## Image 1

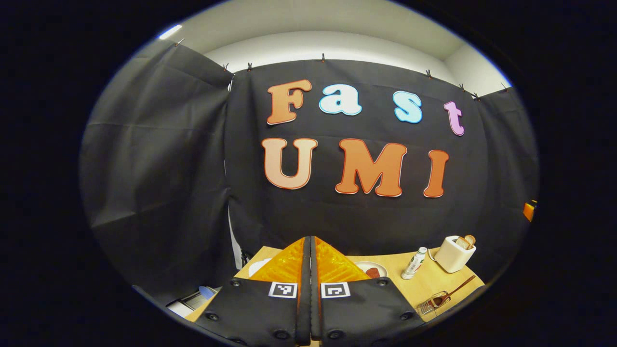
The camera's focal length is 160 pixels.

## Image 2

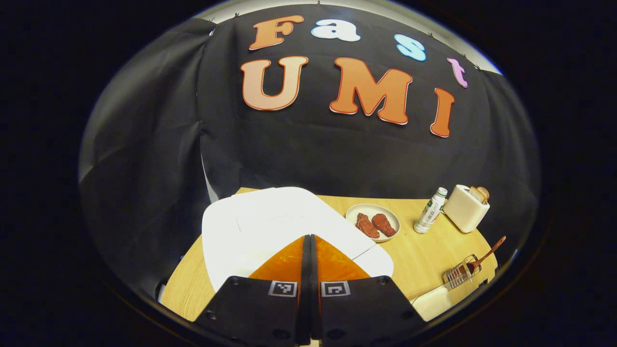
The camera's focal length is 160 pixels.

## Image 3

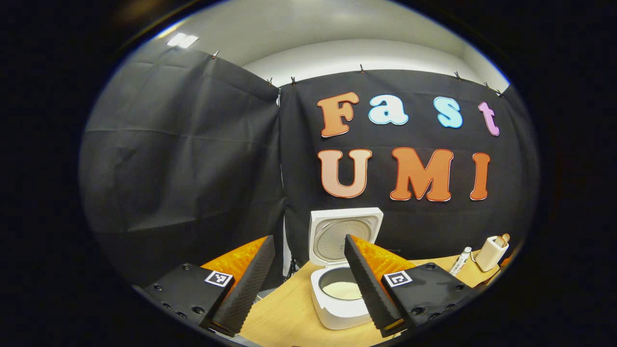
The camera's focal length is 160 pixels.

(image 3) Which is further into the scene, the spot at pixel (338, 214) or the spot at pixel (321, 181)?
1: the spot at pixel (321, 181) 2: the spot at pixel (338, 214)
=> 1
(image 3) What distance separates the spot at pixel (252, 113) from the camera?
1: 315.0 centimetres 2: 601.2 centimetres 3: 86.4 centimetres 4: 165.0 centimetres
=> 3
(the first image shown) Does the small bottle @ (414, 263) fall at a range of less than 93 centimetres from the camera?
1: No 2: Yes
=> 2
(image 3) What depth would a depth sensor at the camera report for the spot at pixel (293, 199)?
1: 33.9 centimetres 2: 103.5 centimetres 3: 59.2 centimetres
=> 2
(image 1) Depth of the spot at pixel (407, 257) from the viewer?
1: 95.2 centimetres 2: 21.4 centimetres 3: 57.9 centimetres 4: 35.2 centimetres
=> 3
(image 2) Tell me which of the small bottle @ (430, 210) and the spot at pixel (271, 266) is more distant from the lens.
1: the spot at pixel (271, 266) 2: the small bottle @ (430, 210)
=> 2
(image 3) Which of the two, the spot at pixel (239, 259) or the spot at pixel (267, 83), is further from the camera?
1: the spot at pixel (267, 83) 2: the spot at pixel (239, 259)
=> 1
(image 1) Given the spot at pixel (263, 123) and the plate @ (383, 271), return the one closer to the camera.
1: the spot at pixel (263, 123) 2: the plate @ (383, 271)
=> 2
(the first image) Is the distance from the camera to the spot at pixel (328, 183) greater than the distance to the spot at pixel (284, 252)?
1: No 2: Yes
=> 2
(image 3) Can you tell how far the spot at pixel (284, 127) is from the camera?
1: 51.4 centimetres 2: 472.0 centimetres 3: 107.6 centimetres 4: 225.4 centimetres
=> 3
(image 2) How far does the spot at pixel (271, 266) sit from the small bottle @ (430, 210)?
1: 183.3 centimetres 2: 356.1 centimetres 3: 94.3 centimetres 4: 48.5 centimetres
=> 4
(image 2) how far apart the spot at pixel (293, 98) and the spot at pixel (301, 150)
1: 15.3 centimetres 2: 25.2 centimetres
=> 2
